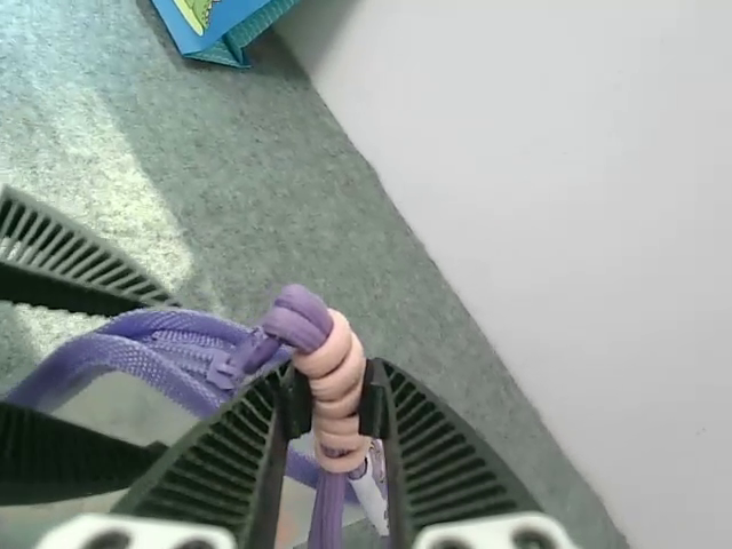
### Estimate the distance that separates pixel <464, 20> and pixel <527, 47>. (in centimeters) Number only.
7.0

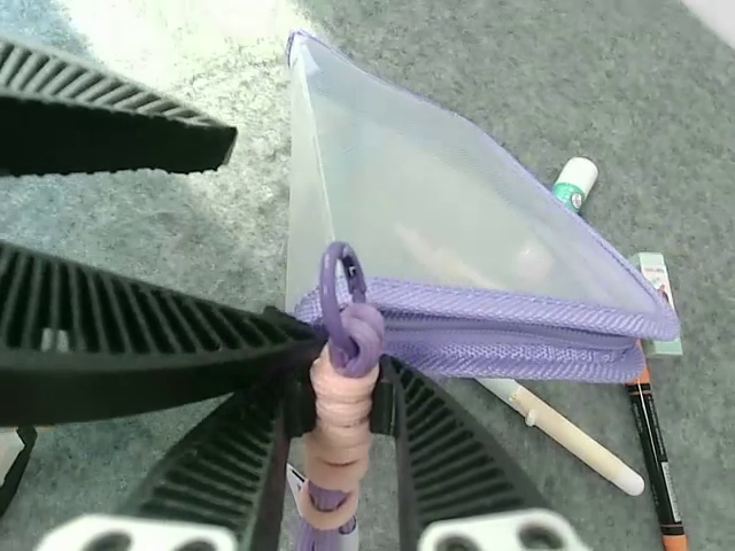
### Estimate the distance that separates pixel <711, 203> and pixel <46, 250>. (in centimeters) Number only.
38.8

